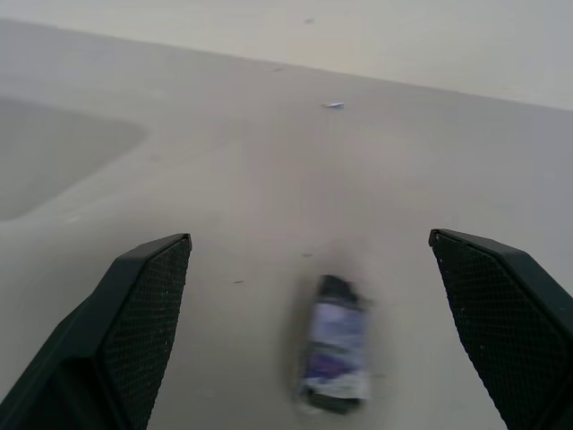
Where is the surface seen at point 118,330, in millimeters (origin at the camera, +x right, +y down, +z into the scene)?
(-28, 20, 60)

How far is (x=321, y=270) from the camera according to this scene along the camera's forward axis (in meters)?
0.131

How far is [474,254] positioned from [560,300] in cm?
2.0

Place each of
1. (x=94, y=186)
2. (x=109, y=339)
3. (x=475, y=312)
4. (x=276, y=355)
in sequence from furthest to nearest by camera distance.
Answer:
(x=94, y=186) > (x=276, y=355) > (x=475, y=312) > (x=109, y=339)

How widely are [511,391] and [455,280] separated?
0.028 meters

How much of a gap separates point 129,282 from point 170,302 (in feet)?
0.062

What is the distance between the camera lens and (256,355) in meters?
0.109

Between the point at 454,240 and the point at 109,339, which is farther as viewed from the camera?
the point at 454,240

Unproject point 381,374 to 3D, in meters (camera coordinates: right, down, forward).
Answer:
(0.030, 0.049, 0.107)

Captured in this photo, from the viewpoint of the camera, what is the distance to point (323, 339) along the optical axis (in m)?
0.113

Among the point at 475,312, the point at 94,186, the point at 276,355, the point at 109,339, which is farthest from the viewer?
the point at 94,186

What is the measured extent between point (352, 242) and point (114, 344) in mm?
99

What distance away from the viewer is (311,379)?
0.340 feet

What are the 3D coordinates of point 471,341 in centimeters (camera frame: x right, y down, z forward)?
(4.4, 3.0, 8.1)

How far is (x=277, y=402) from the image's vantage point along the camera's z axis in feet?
0.331

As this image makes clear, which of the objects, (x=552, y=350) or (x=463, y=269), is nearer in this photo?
(x=552, y=350)

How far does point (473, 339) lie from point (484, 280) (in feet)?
0.049

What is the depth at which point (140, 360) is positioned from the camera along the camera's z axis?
0.067m

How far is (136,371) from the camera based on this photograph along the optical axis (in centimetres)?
6.5

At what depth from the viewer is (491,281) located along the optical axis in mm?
74

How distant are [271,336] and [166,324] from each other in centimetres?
4.3

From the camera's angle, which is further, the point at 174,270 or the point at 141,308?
the point at 174,270

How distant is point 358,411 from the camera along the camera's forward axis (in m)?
0.101
